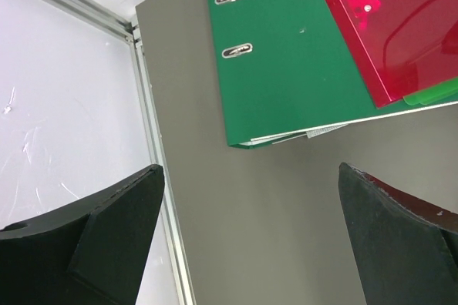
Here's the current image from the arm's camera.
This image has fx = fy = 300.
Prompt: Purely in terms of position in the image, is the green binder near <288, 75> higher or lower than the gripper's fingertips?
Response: Higher.

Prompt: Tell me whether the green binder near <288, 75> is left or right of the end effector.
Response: Right.

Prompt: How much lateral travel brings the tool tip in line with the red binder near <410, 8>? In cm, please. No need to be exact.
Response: Right: 18 cm.

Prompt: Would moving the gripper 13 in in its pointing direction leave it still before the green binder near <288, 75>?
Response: No.

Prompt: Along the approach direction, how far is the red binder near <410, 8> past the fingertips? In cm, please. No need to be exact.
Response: Around 24 cm.

